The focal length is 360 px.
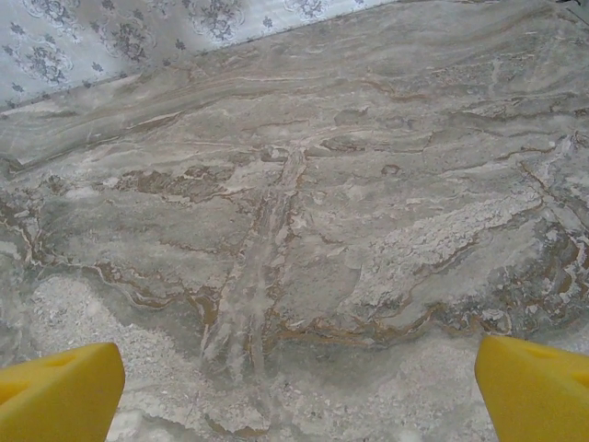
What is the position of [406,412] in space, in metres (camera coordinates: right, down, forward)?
(0.060, 0.104, 0.195)

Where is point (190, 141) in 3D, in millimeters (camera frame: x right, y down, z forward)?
(-108, -82, 366)

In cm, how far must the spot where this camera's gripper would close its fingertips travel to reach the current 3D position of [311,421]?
13.3

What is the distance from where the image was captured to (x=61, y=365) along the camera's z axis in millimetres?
78

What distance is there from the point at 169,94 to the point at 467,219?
353 millimetres

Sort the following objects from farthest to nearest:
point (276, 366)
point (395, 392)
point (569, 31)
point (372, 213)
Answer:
point (569, 31)
point (372, 213)
point (276, 366)
point (395, 392)

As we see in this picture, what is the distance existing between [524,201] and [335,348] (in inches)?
6.67

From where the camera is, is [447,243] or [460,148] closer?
[447,243]

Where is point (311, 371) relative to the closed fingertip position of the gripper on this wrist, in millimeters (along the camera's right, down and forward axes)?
(8, 55, 124)

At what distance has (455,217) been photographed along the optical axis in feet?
0.843

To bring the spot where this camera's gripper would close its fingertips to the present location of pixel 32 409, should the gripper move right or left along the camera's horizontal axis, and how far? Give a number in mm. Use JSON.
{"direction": "left", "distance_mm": 48}

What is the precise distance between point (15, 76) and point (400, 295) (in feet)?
1.805

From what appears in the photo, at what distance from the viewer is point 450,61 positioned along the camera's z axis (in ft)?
1.173

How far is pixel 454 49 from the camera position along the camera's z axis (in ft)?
1.204

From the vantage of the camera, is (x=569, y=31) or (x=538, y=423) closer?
(x=538, y=423)

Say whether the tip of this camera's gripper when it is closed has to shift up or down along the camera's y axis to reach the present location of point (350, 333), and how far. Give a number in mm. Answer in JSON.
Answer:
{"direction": "down", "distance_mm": 35}

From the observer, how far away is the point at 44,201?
35.7 cm

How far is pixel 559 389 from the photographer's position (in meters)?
0.066

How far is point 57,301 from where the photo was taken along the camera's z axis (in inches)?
11.17

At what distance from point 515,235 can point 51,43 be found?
54.4cm

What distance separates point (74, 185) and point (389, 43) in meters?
0.367

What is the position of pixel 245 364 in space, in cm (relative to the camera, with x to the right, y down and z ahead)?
(-3.2, 9.0, 22.7)

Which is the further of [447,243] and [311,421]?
[447,243]

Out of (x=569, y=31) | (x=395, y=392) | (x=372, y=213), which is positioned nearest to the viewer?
(x=395, y=392)

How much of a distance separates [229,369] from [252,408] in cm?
2.8

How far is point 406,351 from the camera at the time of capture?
21.3cm

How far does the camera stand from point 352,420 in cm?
19.8
